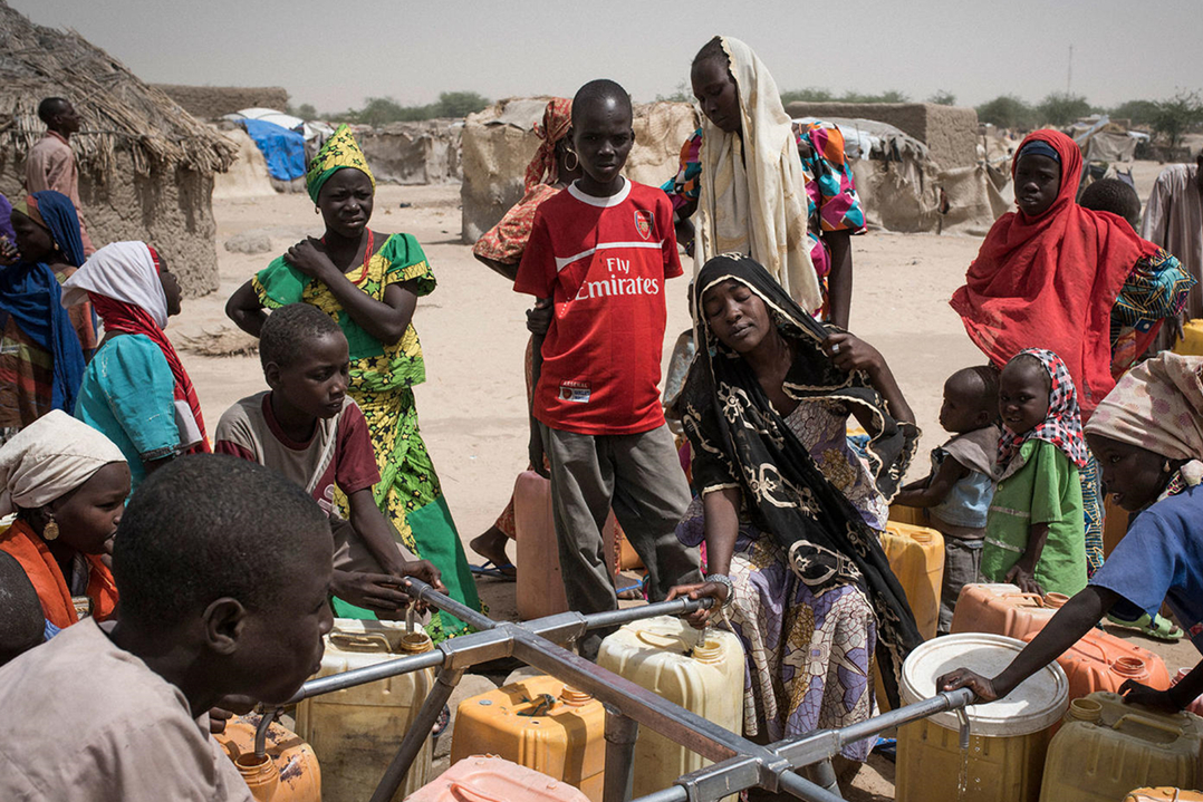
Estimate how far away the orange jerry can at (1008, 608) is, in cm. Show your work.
Edges: (959, 595), (1062, 605)
Actual size ~ 31.5 cm
Size in pixels = sqrt((1062 - 959)**2 + (605 - 595)**2) = 103 px
Focal length ~ 1070 px
Distance = focal length * actual size / size in pixels = 1070 * 31.5 / 103 = 327.2 cm
